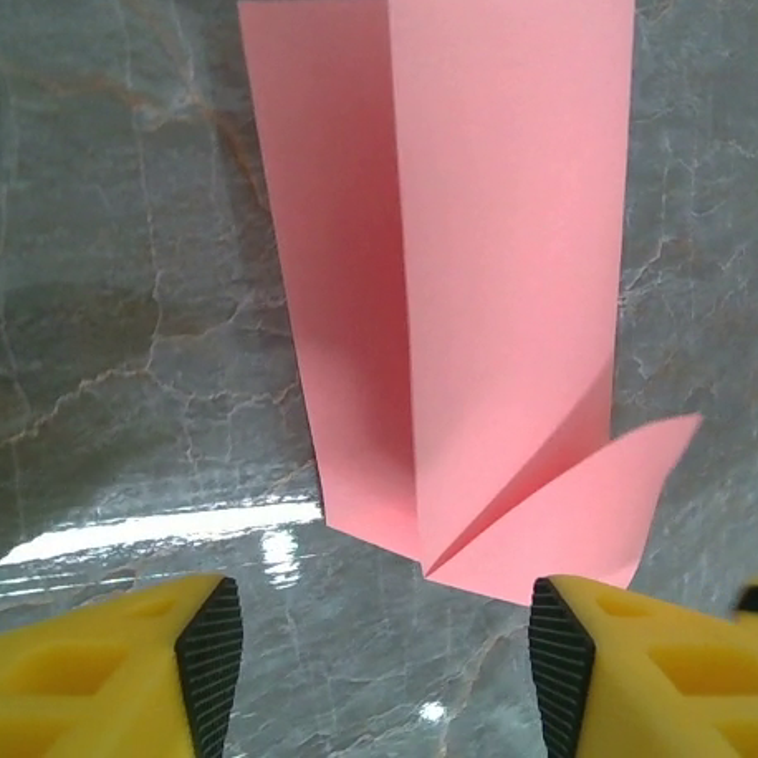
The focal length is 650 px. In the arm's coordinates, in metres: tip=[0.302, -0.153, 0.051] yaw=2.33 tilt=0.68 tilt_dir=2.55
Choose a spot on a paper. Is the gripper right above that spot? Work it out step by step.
Paper: pixel (441, 119)
Going straight down, the gripper lands at: (252, 494)
Error right in the image ≈ 0.043 m
Error up in the image ≈ 0.067 m
Image right, in the arm's axes = (cos(yaw), sin(yaw)) = (cos(2.33), sin(2.33)) = (-0.688, 0.725)
Image up, in the arm's axes = (-sin(yaw), cos(yaw)) = (-0.725, -0.688)
Move = error right * image right + error up * image up = 0.043 * (-0.688, 0.725) + 0.067 * (-0.725, -0.688) = (-0.078, -0.015) m
Goal = tip + move = (0.302, -0.153) + (-0.078, -0.015) = (0.224, -0.168) m
Distance to move = sqrt((-0.078)^2 + (-0.015)^2) = 0.079 m
Lined up (within 0.02 m)? 0.079 >= 0.02, so no
